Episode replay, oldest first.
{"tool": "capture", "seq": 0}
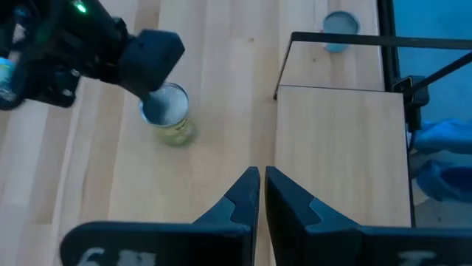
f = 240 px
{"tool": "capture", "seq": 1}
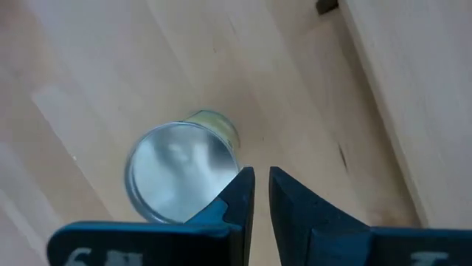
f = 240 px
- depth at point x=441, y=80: 17.8 centimeters
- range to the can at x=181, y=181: 15.9 centimeters
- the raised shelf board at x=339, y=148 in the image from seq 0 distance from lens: 35.8 centimeters
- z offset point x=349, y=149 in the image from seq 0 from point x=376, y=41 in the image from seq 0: 11.1 centimeters
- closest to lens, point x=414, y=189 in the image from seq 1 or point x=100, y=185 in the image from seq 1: point x=414, y=189 in the image from seq 1
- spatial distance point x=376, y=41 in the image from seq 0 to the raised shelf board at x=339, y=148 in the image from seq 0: 16.2 centimeters
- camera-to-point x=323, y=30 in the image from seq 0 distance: 42.3 centimeters
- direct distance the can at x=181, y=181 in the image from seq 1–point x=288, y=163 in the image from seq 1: 11.7 centimeters
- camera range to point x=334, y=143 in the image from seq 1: 23.4 centimeters
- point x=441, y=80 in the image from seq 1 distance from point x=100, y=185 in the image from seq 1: 31.4 centimeters
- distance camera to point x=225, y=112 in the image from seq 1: 22.8 centimeters
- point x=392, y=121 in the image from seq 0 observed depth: 36.3 centimeters
